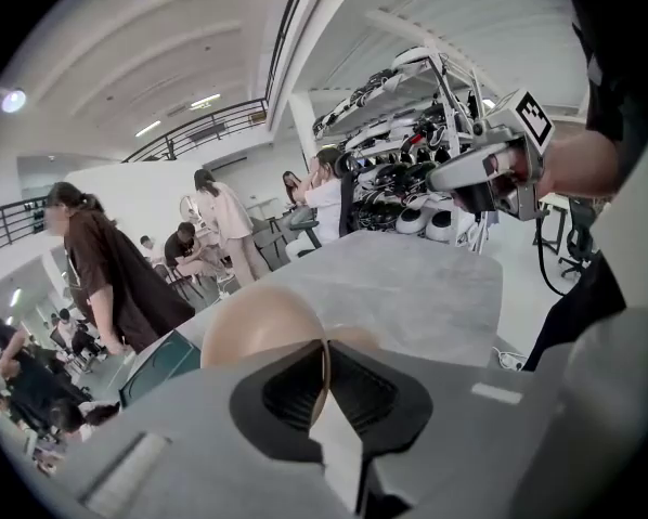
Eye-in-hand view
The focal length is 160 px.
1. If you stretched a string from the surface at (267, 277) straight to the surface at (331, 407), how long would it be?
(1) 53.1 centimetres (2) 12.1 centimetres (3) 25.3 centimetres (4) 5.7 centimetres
1
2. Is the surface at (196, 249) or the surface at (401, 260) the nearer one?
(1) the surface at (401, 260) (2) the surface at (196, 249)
1
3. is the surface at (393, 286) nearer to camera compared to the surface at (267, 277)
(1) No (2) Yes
2
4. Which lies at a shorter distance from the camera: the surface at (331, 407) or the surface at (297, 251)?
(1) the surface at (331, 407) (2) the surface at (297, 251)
1
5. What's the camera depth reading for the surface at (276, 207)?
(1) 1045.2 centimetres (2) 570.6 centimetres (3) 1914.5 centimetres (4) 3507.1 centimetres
2
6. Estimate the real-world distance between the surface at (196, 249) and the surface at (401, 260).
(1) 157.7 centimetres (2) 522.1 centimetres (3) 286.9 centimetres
3
